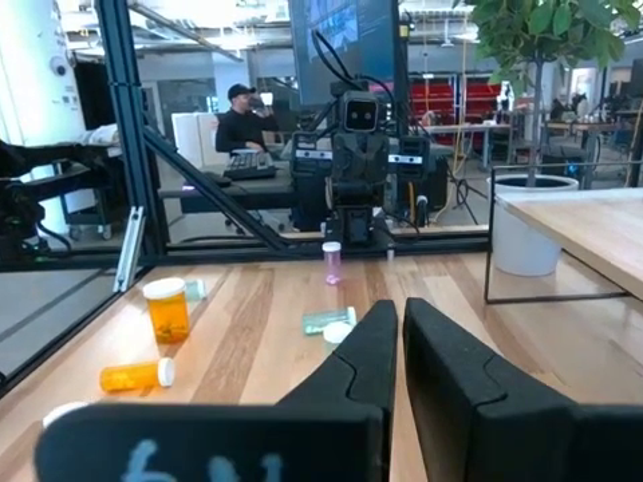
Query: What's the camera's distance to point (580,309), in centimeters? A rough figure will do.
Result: 52 centimeters
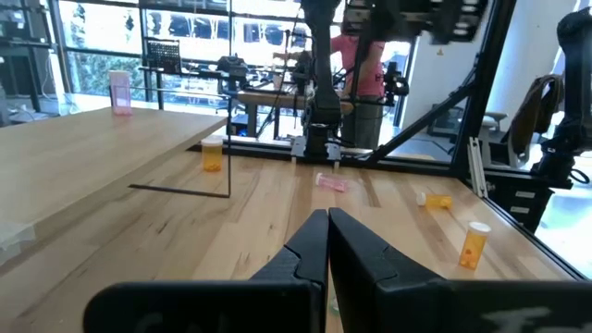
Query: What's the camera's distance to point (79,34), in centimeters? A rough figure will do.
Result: 372 centimeters
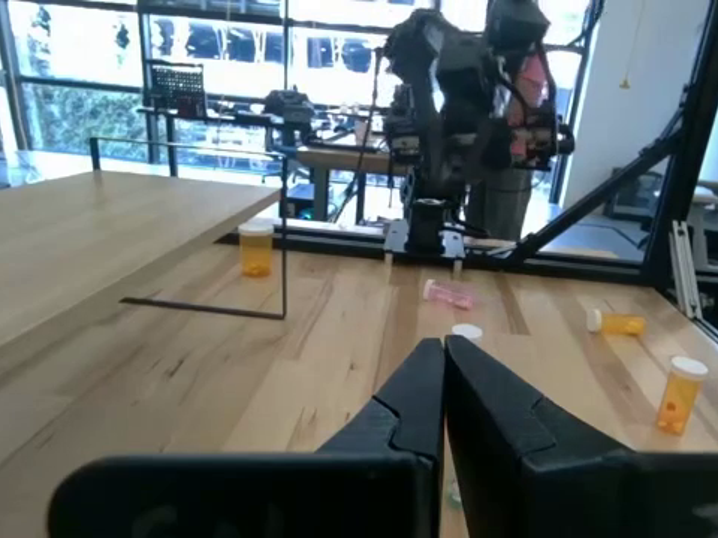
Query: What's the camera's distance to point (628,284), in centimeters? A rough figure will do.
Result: 72 centimeters
